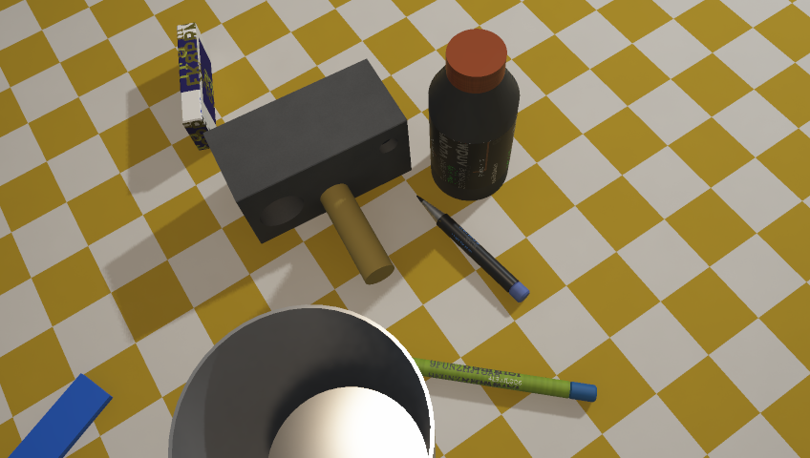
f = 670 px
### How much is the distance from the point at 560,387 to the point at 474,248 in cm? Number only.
9.2

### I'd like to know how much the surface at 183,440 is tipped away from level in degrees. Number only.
90

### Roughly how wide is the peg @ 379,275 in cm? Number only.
1.9

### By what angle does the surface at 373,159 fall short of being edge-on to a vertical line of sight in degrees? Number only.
0

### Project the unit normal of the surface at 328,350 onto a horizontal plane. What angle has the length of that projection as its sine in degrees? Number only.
89

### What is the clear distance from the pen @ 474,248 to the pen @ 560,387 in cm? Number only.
4.1

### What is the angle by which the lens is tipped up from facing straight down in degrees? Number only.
26

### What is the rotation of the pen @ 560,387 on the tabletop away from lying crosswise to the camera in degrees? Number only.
10

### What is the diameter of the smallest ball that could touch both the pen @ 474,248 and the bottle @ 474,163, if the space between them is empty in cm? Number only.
1.3

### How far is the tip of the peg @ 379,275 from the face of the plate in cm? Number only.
6.0

